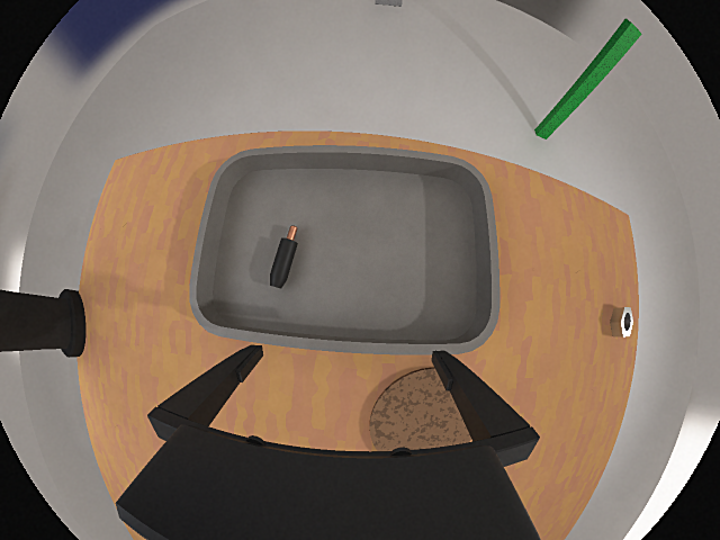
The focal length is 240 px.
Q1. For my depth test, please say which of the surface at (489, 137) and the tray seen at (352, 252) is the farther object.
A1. surface at (489, 137)

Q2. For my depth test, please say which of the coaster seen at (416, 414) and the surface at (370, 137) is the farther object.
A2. surface at (370, 137)

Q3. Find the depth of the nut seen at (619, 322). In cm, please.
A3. 14.6

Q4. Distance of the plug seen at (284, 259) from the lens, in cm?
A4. 15.4

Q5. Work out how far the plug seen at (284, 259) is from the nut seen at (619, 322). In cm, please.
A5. 33.0

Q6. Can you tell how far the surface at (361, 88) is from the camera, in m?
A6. 0.965

